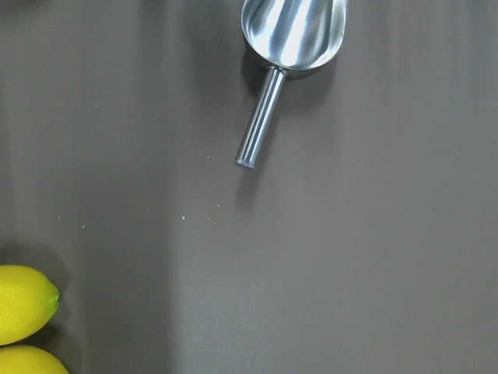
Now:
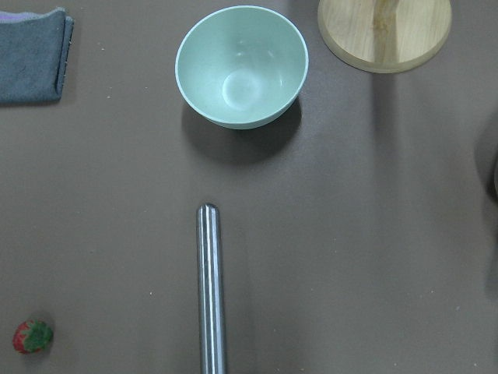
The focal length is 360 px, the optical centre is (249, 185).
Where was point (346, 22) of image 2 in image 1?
out of view
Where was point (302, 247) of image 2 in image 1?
[61, 101]
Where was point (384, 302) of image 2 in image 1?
[141, 153]
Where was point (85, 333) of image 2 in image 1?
out of view
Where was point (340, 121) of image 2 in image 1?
out of view
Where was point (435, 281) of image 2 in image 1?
[190, 133]
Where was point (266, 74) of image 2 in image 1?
out of view
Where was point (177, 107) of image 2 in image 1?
out of view
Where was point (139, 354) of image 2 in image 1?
out of view
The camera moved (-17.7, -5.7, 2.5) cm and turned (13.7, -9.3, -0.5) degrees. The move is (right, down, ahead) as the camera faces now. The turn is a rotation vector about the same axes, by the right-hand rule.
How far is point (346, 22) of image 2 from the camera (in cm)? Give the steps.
In image 1: out of view, so can't triangulate
Depth by eye ≈ 41.1 cm
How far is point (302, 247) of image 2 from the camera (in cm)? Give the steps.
In image 1: (61, 101)
Lens distortion: small
Corrected for the turn = (61, 101) rotated by (-13.7, 9.3, 0.5) degrees = (134, 190)
Shift in x = 134 - 302 = -168 px
Pixels from centre = 134 - 249 = -115 px
Depth = (focal length × move right - pixels from centre × move ahead) / shift = (360 × (-17.7) - (-115) × 2.5) / (-168) = (-6372 - (-287.5)) / (-168) = -6084.5 / (-168) = 36.2 cm
